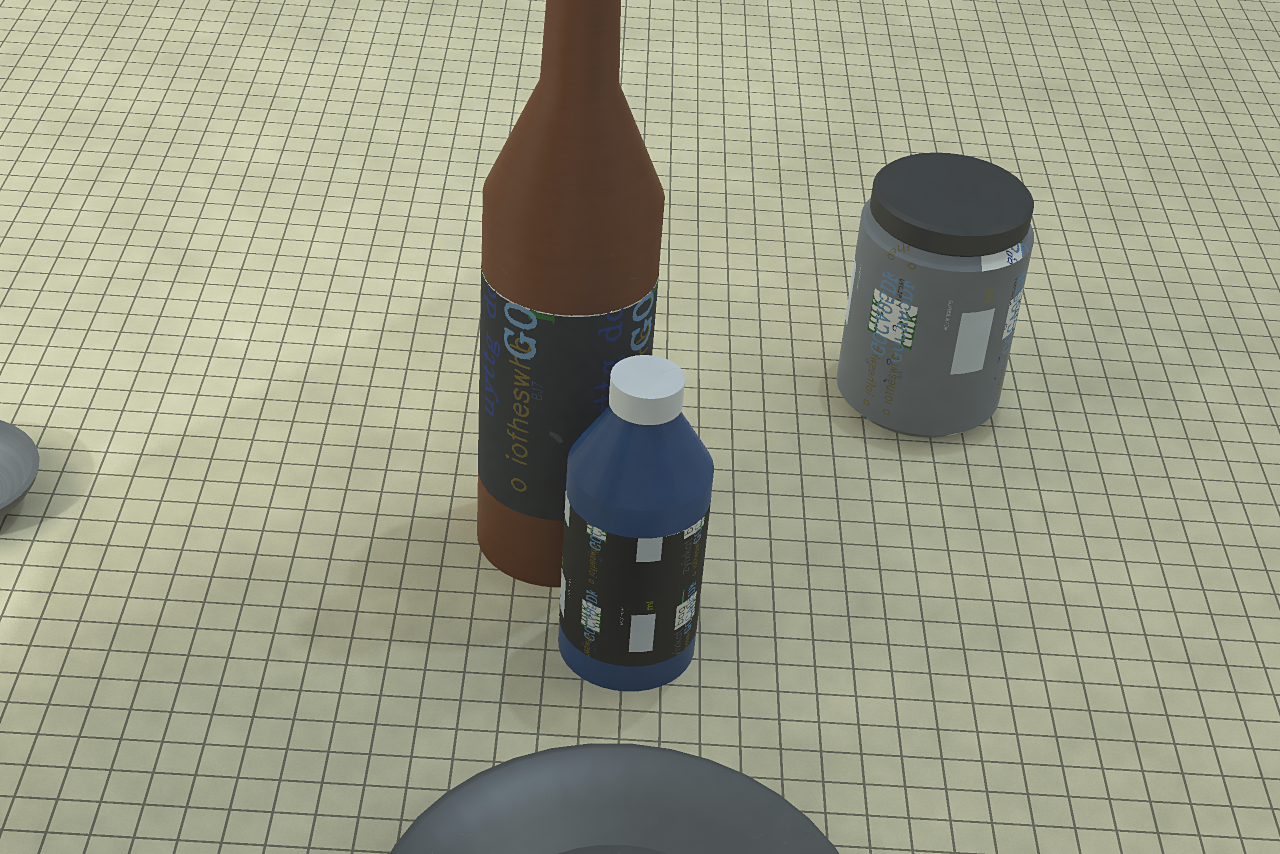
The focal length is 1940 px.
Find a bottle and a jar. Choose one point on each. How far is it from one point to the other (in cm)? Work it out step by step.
Bottle: at (635, 533), depth ≈ 78.6 cm
Jar: at (935, 293), depth ≈ 94.1 cm
Gap across the image ≈ 18.1 cm
Depth gap = 94.1 − 78.6 = 15.5 cm
Distance = √(gap across the image² + depth gap²) = √(18.1² + 15.5²) = 23.8 cm
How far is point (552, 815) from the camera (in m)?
0.768
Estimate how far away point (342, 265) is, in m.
1.095
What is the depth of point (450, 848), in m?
0.747
